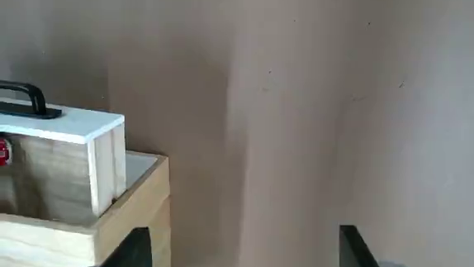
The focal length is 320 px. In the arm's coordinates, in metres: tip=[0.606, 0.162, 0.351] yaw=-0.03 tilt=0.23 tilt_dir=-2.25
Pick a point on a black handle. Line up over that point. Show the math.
Black handle: at (37, 110)
Spot straight below the gripper: (292, 84)
Gap right in the image ≈ -0.290 m
Gap up in the image ≈ -0.005 m
Image right, in the arm's axes = (cos(yaw), sin(yaw)) = (cos(-0.03), sin(-0.03)) = (1.000, -0.030)
Image up, in the arm's axes = (-sin(yaw), cos(yaw)) = (0.030, 1.000)
Move = gap right · image right + gap up · image up = -0.290 · (1.000, -0.030) + (-0.005) · (0.030, 1.000) = (-0.290, 0.004) m
New position = tip + move = (0.606, 0.162) + (-0.290, 0.004) = (0.316, 0.166) m
Length of the move = √((-0.290)² + 0.004²) = 0.290 m
Lined up before the move (within 0.02 m)? 0.290 ≥ 0.02, so no
